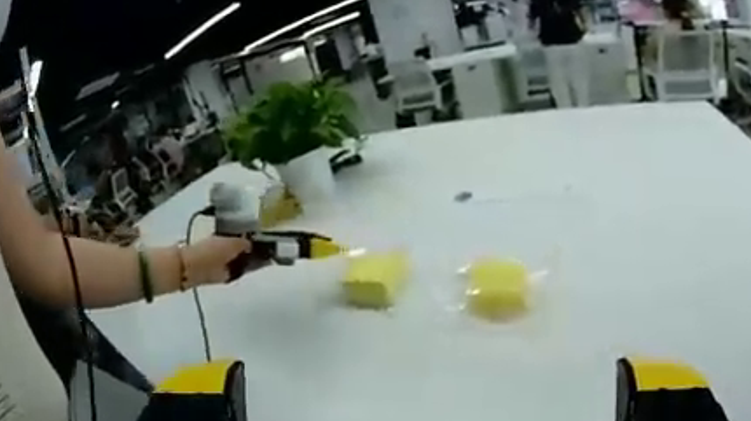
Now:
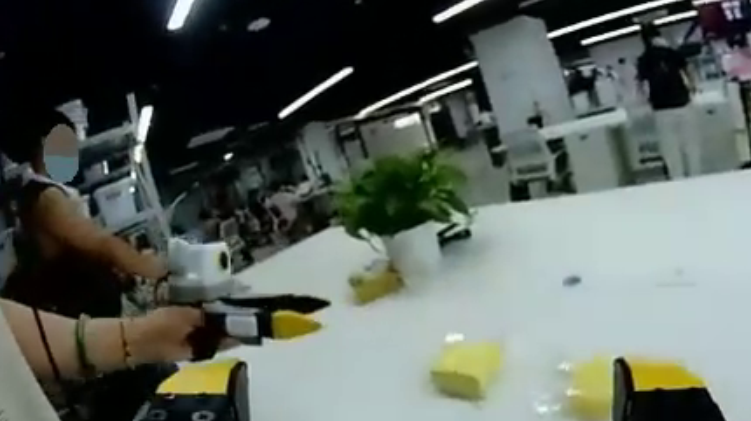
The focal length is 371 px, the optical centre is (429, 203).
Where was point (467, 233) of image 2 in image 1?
[357, 158]
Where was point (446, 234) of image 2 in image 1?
[337, 160]
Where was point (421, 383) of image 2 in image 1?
[330, 296]
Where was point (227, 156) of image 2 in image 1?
[115, 104]
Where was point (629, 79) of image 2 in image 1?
[521, 16]
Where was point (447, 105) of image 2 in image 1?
[333, 38]
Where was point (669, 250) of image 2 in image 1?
[556, 169]
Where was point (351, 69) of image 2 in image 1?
[238, 4]
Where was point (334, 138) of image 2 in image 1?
[218, 77]
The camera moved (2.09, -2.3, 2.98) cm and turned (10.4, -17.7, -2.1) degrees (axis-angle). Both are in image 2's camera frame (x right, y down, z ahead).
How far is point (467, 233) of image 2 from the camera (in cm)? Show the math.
Same point in image 1: (357, 158)
Lens distortion: small
With the camera's turn undone = (357, 158) rotated by (-10.4, 17.7, 2.1) degrees = (473, 226)
Parallax in y = 226 - 233 = -7 px, too small to triangulate
Depth by eye ~ 115.0 cm
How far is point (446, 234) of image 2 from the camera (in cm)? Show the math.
Same point in image 1: (337, 160)
Lens distortion: small
With the camera's turn undone = (337, 160) rotated by (-10.4, 17.7, 2.1) degrees = (454, 227)
Parallax in x = 454 - 446 = 8 px, too small to triangulate
Depth by eye ~ 119.5 cm
